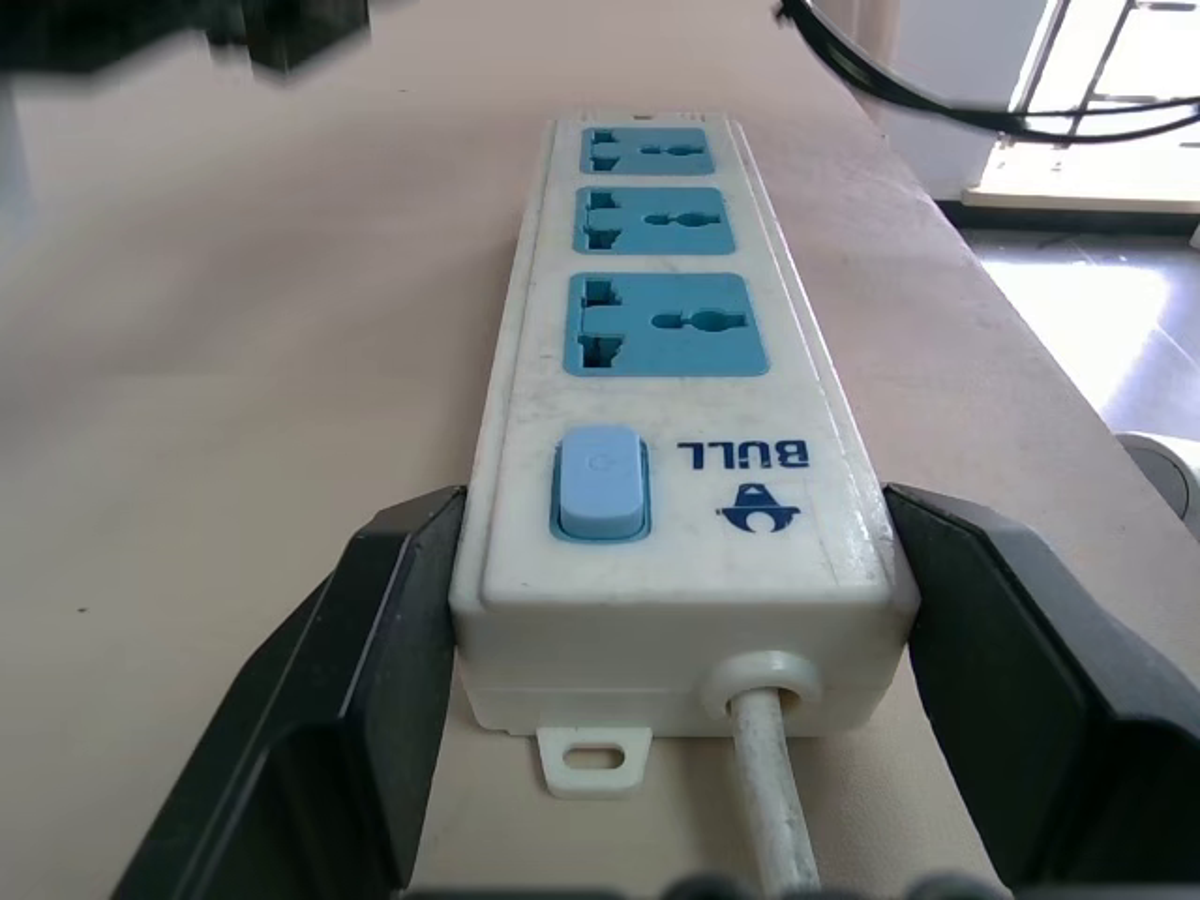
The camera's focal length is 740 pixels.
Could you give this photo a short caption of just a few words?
Robot gripper grasping a white power strip
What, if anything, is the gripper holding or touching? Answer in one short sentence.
The gripper's two black jaws are touching the sides of a white power strip.
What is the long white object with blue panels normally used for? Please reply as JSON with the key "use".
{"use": "supplying electricity to several plugged-in devices from one wall outlet"}
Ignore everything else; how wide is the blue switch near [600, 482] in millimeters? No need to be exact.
12 mm
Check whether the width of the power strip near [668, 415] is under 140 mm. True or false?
true
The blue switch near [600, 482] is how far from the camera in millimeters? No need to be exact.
96 mm
